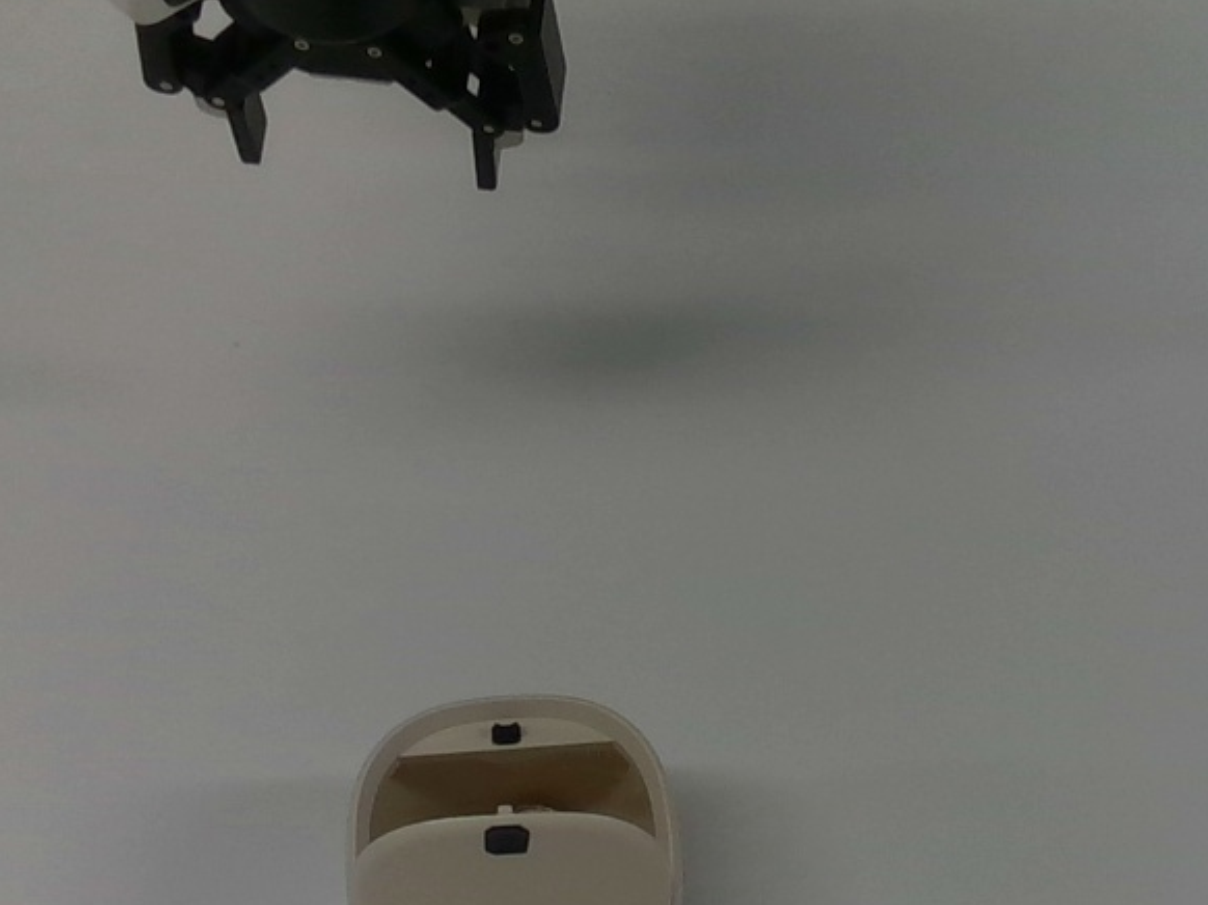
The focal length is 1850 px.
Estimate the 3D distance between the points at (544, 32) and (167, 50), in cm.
13.6
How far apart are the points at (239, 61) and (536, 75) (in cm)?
10.8
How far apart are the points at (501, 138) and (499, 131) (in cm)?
0.4
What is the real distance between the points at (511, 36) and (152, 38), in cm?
13.2
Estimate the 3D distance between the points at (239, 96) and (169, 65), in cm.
2.7
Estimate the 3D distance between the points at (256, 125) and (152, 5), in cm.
18.3
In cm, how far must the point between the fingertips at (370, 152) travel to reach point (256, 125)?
4.5
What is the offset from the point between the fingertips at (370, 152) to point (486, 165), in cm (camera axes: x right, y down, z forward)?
4.8, 1.0, -1.7
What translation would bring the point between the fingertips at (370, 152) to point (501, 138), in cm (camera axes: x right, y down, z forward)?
5.4, 0.2, -2.8
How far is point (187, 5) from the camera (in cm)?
64.8
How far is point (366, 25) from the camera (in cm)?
60.8
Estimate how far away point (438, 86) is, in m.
0.660
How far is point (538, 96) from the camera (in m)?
0.669
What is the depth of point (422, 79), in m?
0.657
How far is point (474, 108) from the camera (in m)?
0.679
